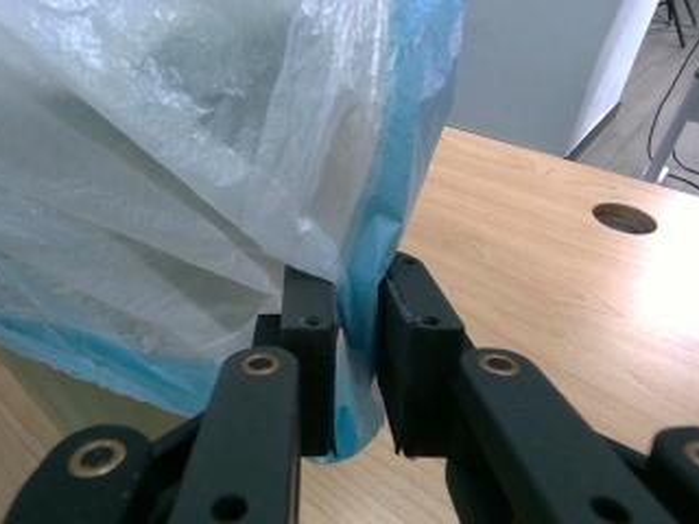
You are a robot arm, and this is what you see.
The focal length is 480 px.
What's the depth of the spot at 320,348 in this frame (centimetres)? About 7 centimetres from the camera.
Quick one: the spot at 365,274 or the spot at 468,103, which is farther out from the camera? The spot at 468,103, I'd say.
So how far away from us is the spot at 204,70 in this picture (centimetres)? Looks like 10 centimetres.
